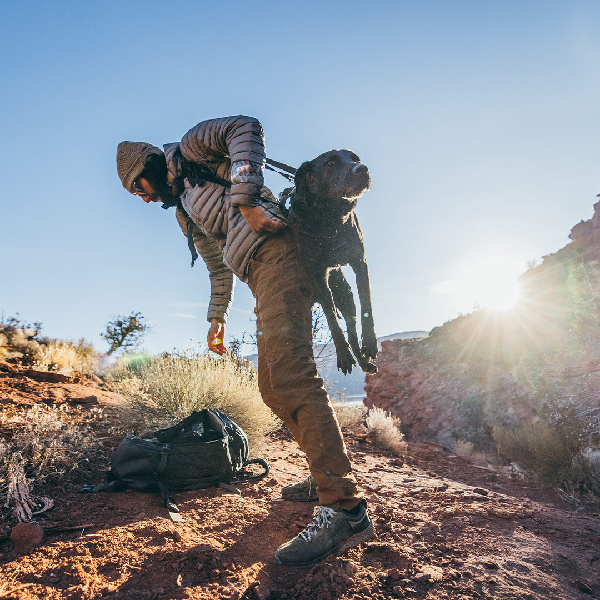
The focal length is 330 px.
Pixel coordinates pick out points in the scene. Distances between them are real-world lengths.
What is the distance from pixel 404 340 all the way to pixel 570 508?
778 cm

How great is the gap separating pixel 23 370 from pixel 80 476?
3525 mm

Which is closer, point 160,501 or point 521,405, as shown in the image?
point 160,501

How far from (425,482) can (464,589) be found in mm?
1889

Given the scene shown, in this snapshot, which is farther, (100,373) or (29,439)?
(100,373)

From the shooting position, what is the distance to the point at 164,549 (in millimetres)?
1238

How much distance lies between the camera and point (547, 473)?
3.60 m

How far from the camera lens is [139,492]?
1897 millimetres

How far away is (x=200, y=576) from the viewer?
1.11 metres

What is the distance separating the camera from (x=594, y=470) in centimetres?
324

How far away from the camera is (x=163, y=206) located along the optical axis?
2.02m

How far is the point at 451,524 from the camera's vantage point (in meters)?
1.77

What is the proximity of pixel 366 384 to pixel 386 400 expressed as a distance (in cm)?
135

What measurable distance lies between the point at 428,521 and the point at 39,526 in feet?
6.07

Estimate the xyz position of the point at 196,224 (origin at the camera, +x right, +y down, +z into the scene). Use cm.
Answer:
(-63, -46, 199)

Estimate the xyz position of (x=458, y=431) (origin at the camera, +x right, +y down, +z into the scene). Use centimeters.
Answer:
(332, 276, 685)

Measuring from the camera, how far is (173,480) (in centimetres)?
200

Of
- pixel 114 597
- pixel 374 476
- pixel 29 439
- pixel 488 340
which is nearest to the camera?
pixel 114 597

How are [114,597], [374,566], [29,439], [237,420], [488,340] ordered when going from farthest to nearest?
1. [488,340]
2. [237,420]
3. [29,439]
4. [374,566]
5. [114,597]

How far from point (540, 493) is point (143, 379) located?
204 inches

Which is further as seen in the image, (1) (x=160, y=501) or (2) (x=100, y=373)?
(2) (x=100, y=373)

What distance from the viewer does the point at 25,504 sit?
155cm

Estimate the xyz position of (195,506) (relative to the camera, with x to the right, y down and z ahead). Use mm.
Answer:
(-565, 1122, 1775)
